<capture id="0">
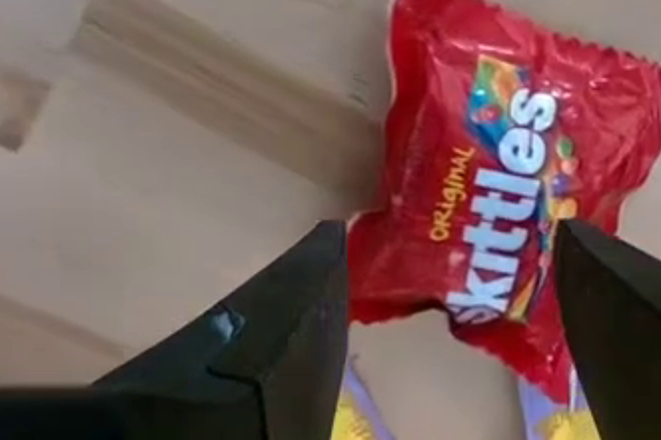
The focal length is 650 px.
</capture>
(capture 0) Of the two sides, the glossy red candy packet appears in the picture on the right.
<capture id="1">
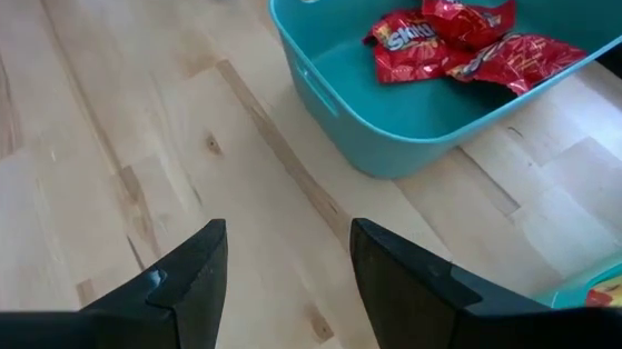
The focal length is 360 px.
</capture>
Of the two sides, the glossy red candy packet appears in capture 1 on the right.
